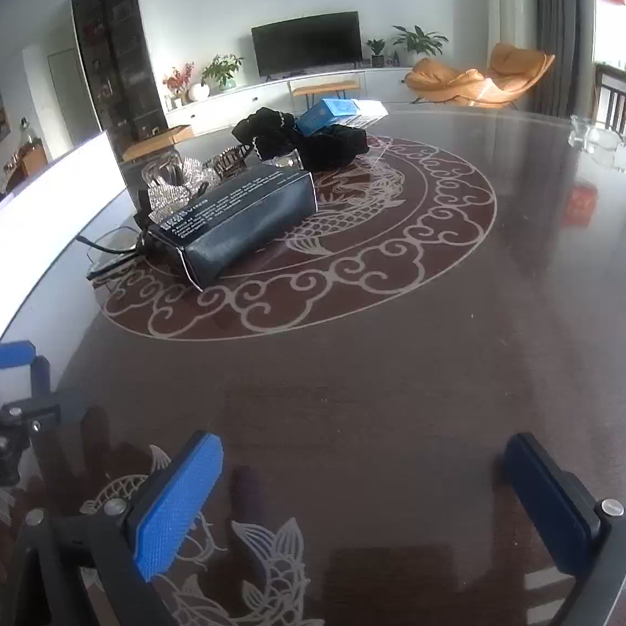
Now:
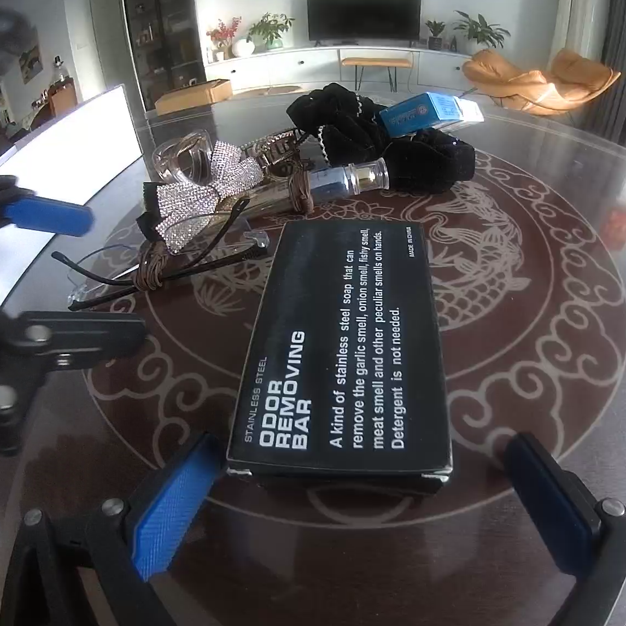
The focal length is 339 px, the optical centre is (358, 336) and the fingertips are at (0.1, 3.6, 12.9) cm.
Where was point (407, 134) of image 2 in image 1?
[316, 131]
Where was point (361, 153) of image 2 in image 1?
[283, 150]
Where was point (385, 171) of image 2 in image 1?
[299, 157]
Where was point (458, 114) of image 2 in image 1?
[355, 110]
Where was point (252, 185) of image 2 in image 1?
[212, 183]
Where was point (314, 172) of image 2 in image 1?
[252, 168]
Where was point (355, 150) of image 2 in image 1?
[279, 148]
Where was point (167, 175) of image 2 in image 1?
[152, 183]
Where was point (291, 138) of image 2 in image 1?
[237, 151]
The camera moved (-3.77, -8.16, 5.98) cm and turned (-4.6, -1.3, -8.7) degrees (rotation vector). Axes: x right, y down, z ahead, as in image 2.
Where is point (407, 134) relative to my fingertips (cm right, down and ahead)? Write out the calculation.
Match in image 1: (316, 131)
Lens distortion: too large to triangulate
Depth by eye ≈ 20.8 cm
Right of the camera ≈ 3.5 cm
Down from the camera ≈ -14.4 cm
Offset = (right, down, depth) - fingertips = (3.5, -14.4, 20.8) - (0.1, 3.6, 12.9) = (3.4, -18.0, 7.9) cm
Between the fingers? no
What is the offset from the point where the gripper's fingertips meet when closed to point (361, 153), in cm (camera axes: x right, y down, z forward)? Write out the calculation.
Match in image 1: (283, 150)
Lens distortion: too large to triangulate
Depth by eye ≈ 19.7 cm
Right of the camera ≈ 0.2 cm
Down from the camera ≈ -11.9 cm
Offset = (right, down, depth) - fingertips = (0.2, -11.9, 19.7) - (0.1, 3.6, 12.9) = (0.1, -15.5, 6.8) cm
Between the fingers? no
